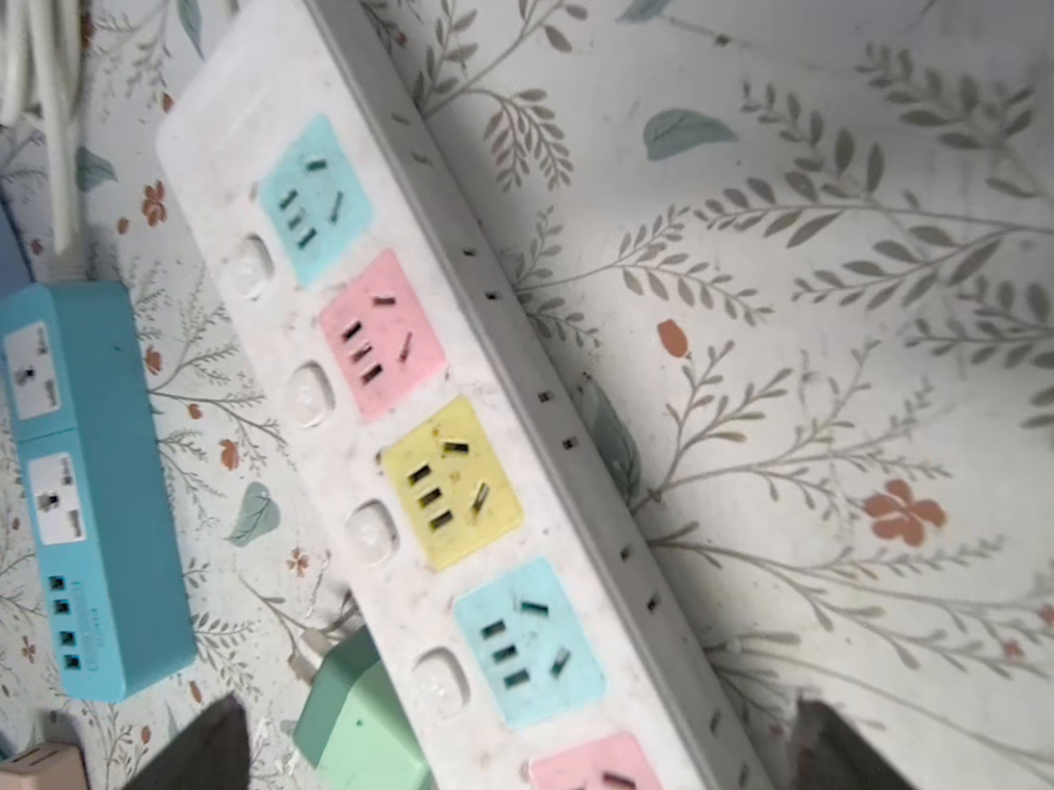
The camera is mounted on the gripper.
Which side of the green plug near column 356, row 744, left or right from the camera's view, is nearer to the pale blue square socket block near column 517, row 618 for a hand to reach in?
Right.
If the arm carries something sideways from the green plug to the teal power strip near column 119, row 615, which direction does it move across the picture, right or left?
Left.
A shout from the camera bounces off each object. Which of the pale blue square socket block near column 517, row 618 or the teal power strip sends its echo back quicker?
The pale blue square socket block.
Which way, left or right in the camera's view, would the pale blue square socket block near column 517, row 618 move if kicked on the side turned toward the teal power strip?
Right.
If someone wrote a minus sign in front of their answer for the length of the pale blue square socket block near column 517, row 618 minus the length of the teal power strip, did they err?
No.
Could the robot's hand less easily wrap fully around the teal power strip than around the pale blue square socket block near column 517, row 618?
Yes.
